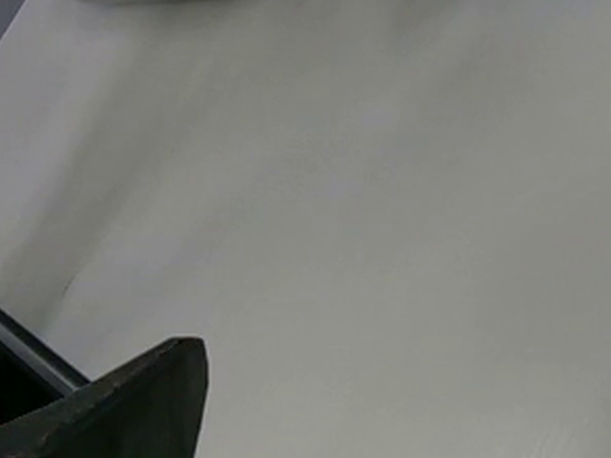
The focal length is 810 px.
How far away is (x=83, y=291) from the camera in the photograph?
24.29 inches

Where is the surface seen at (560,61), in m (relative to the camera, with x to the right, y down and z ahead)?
(0.145, -0.096, 0.449)

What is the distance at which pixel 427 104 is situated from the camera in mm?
493

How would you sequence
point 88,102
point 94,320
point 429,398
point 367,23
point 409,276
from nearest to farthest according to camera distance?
point 429,398 < point 409,276 < point 367,23 < point 94,320 < point 88,102

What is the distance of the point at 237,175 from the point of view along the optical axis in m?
0.568

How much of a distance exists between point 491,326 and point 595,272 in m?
0.061

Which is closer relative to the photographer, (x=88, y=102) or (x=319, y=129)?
(x=319, y=129)

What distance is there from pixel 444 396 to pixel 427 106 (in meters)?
0.179

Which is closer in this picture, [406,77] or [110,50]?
[406,77]

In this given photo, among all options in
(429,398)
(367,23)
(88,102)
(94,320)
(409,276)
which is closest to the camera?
(429,398)

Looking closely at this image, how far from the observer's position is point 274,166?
550mm

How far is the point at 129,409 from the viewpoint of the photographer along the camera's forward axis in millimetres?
119

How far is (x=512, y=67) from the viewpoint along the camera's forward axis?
46.6cm

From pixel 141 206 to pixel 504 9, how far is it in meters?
0.295

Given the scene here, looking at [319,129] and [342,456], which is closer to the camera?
[342,456]

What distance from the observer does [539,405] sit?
384 mm

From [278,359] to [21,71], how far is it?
438mm

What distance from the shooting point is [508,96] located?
18.12 inches

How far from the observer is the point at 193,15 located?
66.4cm

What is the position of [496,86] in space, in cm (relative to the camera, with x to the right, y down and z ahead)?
(11.2, -8.4, 46.8)

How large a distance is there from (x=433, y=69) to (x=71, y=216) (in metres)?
0.315

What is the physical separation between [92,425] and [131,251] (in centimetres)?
50.4

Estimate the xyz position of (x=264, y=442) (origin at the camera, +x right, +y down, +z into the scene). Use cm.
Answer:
(-2.3, 12.2, 47.2)
